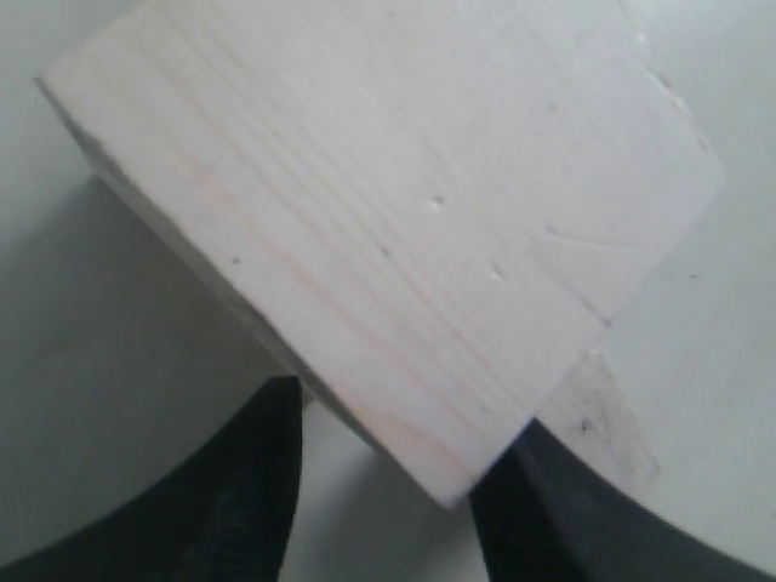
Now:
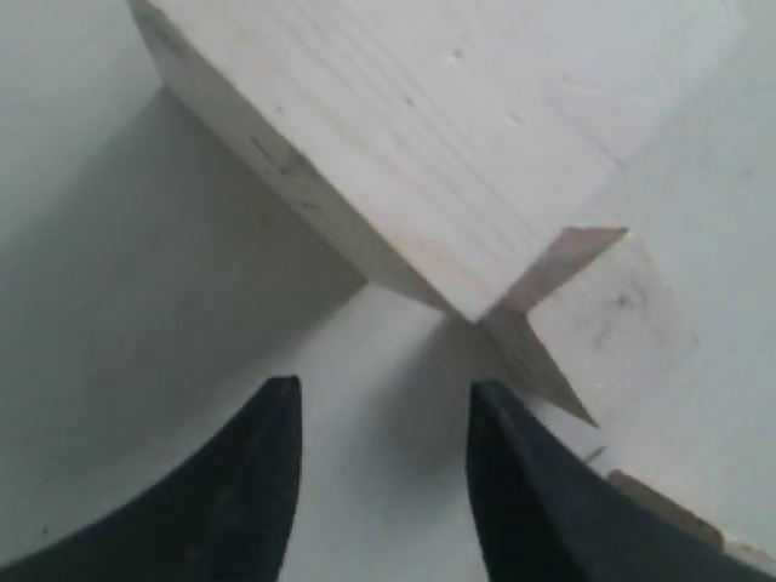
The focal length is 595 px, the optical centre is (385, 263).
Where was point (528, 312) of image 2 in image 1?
hidden
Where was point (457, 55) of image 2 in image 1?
[440, 200]
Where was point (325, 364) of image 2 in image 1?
hidden
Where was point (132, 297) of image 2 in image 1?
[39, 412]
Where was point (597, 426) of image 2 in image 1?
hidden
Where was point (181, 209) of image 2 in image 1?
[105, 310]
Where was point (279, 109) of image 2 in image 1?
[236, 261]
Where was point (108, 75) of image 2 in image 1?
[29, 159]
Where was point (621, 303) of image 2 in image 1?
[583, 429]
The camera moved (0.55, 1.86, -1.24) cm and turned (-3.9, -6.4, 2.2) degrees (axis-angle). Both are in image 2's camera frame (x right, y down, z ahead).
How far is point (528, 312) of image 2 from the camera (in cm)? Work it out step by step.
Match in image 1: hidden, so can't triangulate
Depth by eye ≈ 15.3 cm
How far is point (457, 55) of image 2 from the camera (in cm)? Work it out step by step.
Match in image 1: (440, 200)
Lens distortion: small
Corrected for the turn = (440, 200) rotated by (3.9, 6.4, -2.2) degrees = (506, 154)
Shift in y = 154 − 55 = 99 px
Pixels from centre = 154 − 263 = -109 px
Depth = (focal length × move down − pixels from centre × move ahead) ÷ shift = (595 × 1.86 − (-109) × (-1.24)) ÷ 99 = (1106.7 − 135.16) ÷ 99 = 971.54 ÷ 99 = 9.8 cm
